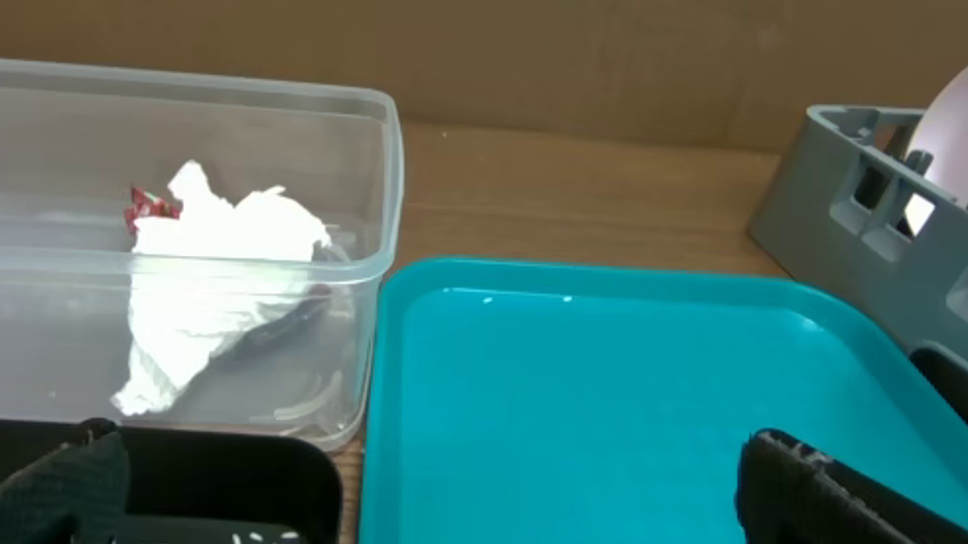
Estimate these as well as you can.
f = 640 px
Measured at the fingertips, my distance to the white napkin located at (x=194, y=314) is 0.225 m.
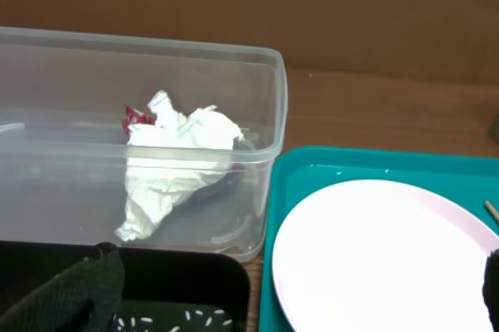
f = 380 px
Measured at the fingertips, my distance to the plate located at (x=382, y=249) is 0.226 m.
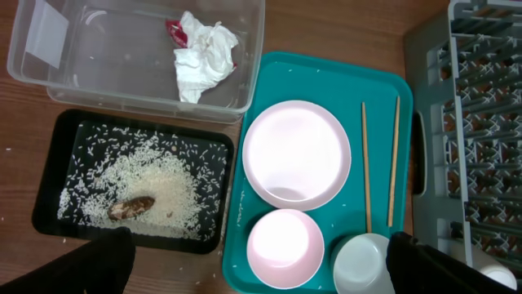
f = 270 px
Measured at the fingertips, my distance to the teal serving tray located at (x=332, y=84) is 0.439 m.
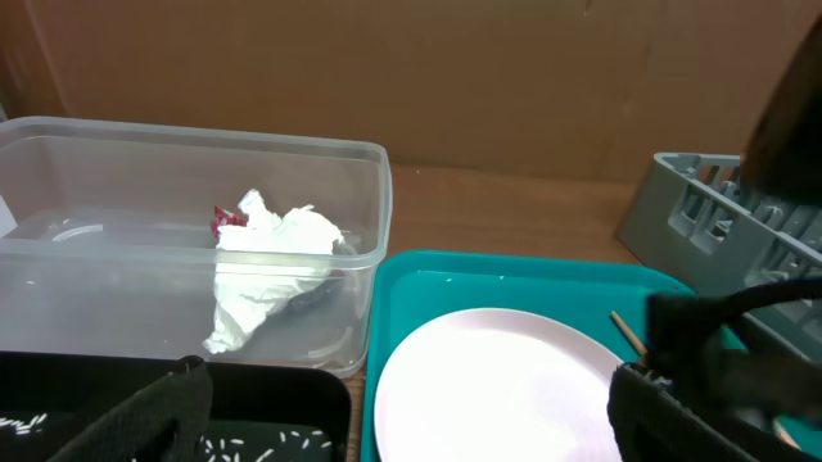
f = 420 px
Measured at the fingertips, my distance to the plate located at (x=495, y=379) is 0.218 m.
